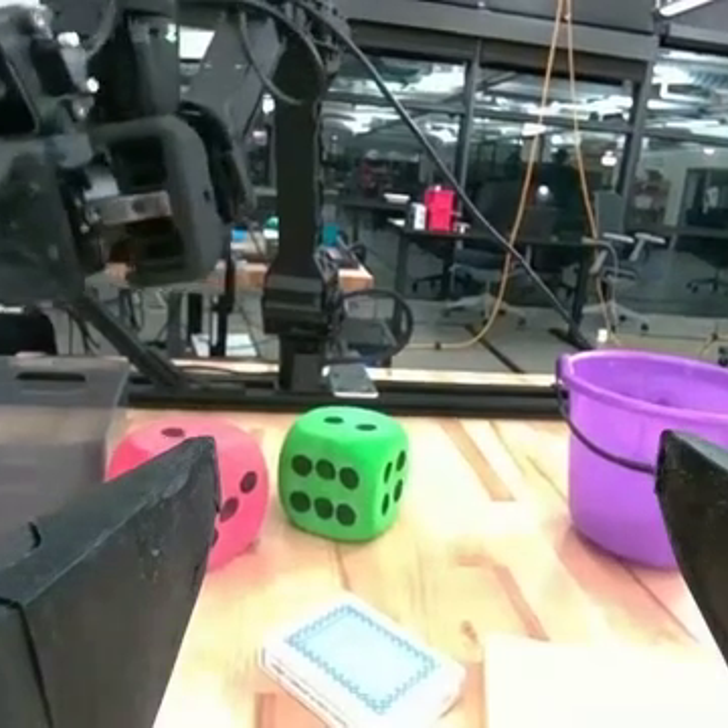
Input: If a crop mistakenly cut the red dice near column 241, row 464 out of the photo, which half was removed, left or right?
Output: left
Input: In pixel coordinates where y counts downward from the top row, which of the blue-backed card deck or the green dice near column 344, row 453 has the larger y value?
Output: the blue-backed card deck
